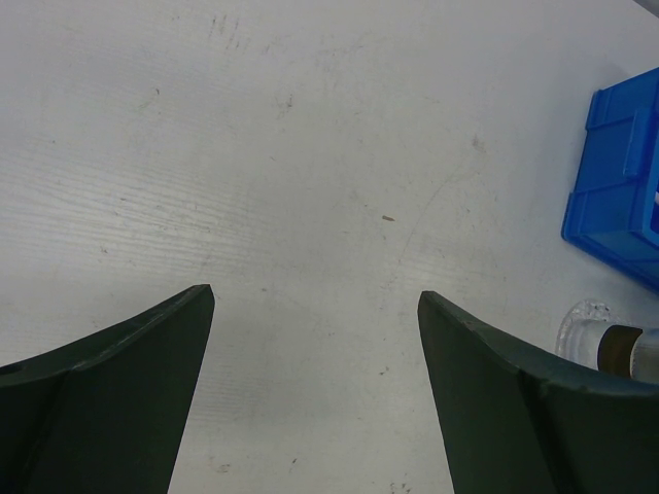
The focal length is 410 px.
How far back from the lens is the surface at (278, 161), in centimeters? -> ~31.1cm
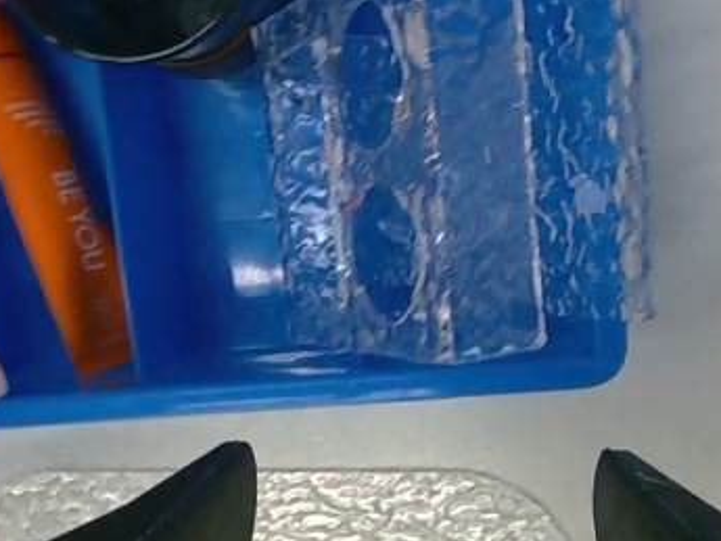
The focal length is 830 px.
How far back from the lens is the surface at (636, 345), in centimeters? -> ~34.0cm
